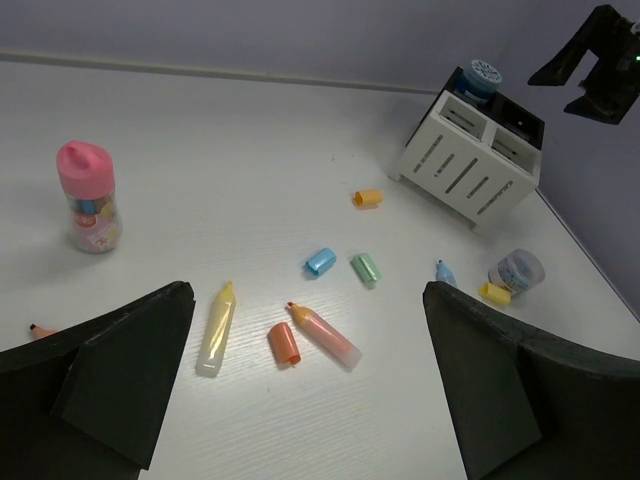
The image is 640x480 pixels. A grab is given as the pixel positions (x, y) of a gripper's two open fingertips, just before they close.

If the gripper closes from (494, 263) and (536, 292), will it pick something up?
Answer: Yes

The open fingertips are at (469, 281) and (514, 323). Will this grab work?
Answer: No

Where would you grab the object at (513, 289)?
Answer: [[492, 256], [536, 296]]

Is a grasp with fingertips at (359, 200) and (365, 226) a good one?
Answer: No

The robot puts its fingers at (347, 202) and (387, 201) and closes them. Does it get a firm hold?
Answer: Yes

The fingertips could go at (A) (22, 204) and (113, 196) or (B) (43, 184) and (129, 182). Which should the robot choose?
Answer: B

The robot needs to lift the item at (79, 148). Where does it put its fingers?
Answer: [[43, 186], [128, 172]]

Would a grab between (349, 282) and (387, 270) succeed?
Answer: Yes

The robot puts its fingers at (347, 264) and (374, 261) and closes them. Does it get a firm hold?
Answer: Yes

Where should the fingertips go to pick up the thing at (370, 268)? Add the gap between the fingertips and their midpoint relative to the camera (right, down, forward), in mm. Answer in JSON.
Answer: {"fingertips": [[358, 243], [374, 299]], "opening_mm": 84, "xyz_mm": [57, 32, 518]}

